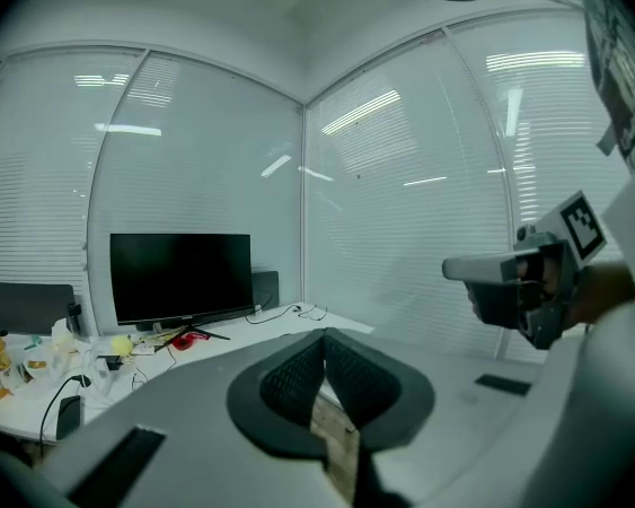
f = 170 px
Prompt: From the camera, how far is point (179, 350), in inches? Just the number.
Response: 20.7

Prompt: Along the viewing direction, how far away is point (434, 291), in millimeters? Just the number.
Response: 631

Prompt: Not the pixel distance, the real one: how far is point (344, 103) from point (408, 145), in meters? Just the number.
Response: 0.608

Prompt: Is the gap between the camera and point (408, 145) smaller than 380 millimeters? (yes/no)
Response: no

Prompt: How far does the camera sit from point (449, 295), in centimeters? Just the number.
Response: 58.9

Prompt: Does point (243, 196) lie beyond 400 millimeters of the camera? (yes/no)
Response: yes

